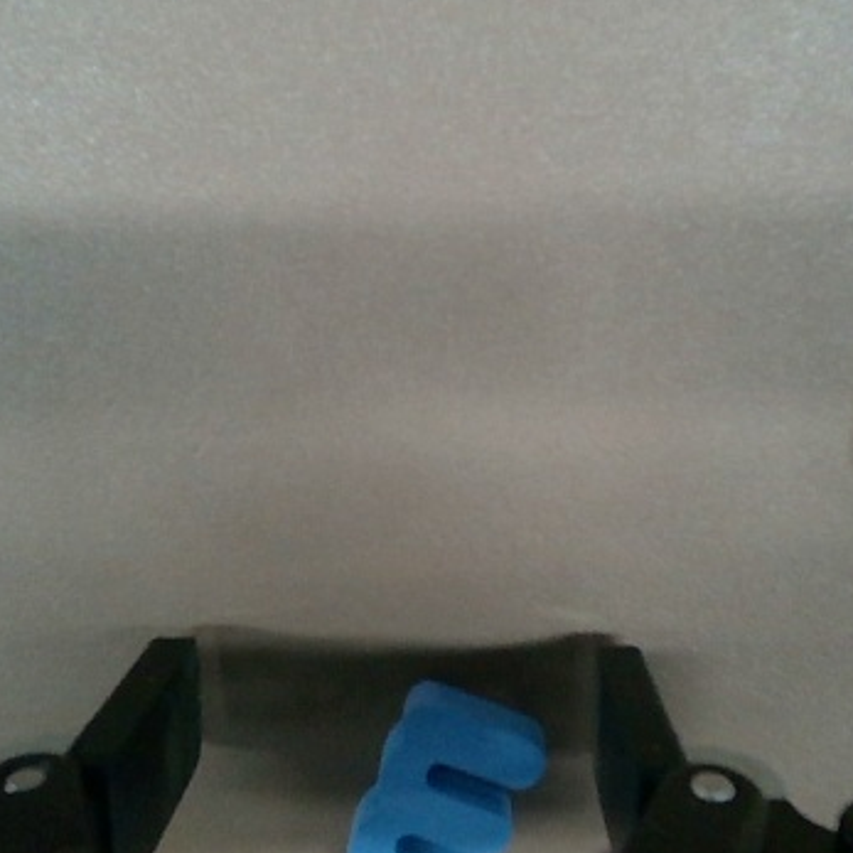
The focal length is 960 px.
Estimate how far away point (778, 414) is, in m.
0.146
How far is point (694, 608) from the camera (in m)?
0.152
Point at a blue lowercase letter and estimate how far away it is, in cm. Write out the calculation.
Pixel: (443, 800)
Edge pixels: (377, 776), (513, 834)
Size in pixels = sqrt((513 - 377)**2 + (834 - 776)**2) = 148 px
Physical size ~ 2.3 cm
Depth = focal length * physical size / size in pixels = 960 * 2.3 / 148 = 14.9 cm
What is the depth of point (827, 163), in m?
0.139
